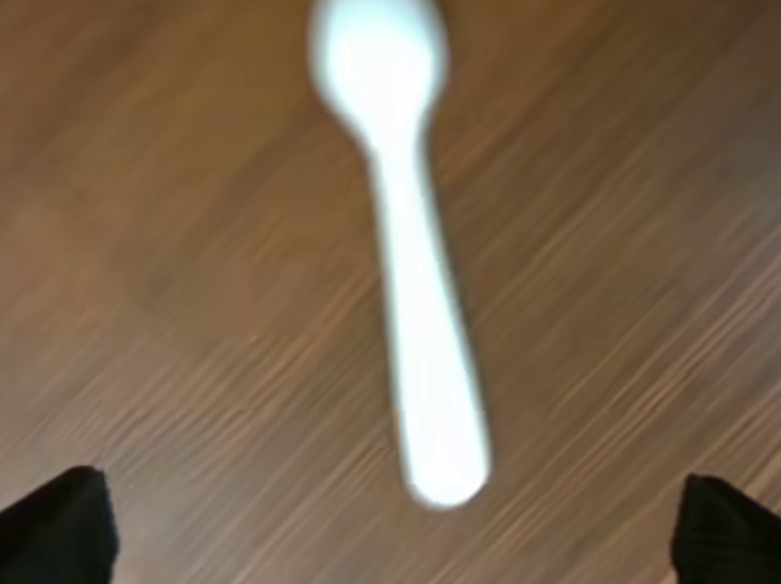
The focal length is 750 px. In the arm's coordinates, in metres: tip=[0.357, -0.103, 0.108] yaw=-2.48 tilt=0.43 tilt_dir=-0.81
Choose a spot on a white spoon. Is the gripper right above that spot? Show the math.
White spoon: pixel (376, 17)
Spot straight below the gripper: (410, 352)
Offset right in the picture ~ -0.011 m
Offset up in the picture ~ 0.095 m
Picture right, in the arm's axes = (cos(yaw), sin(yaw)) = (cos(-2.48), sin(-2.48)) = (-0.789, -0.614)
Picture up, in the arm's axes = (-sin(yaw), cos(yaw)) = (0.614, -0.789)
Move = offset right * picture right + offset up * picture up = -0.011 * (-0.789, -0.614) + 0.095 * (0.614, -0.789) = (0.067, -0.068) m
New position = tip + move = (0.357, -0.103) + (0.067, -0.068) = (0.424, -0.171) m
Length of the move = sqrt(0.067**2 + (-0.068)**2) = 0.095 m
Lined up (within 0.02 m)? 0.095 >= 0.02, so no
